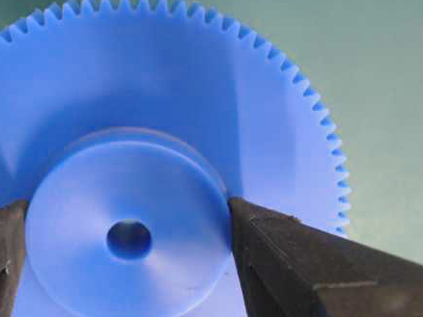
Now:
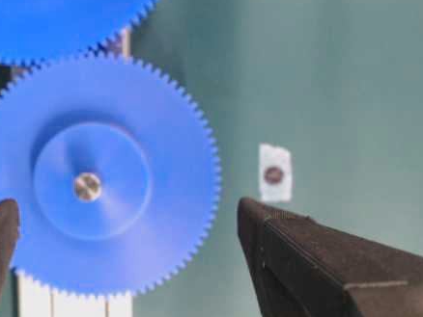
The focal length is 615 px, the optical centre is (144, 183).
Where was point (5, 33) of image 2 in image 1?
out of view
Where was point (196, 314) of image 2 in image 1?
hidden
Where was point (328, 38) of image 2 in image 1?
out of view
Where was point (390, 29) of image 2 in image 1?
out of view
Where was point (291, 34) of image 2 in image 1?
out of view
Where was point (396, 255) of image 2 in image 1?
on the gripper
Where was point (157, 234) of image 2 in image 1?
out of view
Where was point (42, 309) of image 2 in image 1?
out of view
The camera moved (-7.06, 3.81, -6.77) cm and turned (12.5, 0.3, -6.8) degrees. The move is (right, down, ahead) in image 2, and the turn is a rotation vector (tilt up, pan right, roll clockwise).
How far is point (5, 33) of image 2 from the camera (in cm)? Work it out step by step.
In image 1: out of view, so can't triangulate
Estimated depth: about 30.1 cm
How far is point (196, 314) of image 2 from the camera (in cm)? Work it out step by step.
In image 1: hidden, so can't triangulate
Estimated depth: about 34.1 cm
